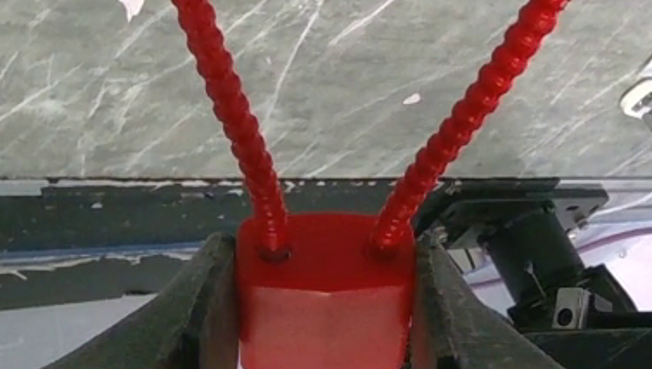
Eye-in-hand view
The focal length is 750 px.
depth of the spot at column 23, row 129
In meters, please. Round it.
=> approx. 0.32 m
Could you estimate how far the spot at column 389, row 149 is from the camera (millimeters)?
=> approx. 451 mm
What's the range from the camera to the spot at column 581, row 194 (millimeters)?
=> approx. 627 mm
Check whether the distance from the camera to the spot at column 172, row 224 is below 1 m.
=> yes
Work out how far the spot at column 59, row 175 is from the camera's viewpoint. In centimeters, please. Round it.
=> approx. 36 cm
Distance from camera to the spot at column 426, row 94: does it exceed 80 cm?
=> no
